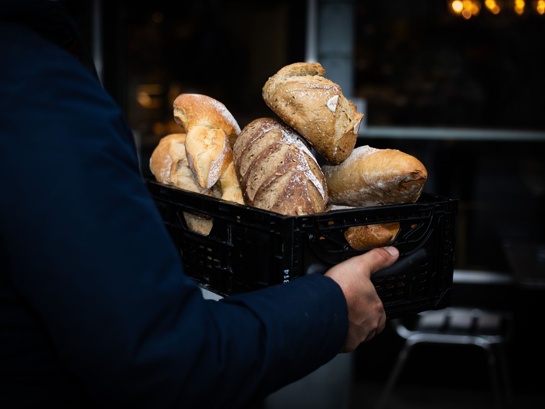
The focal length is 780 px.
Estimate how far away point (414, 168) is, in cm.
96.1
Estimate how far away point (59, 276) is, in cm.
68.4
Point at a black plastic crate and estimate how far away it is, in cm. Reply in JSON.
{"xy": [314, 245], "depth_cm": 87.4}
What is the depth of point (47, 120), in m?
0.687
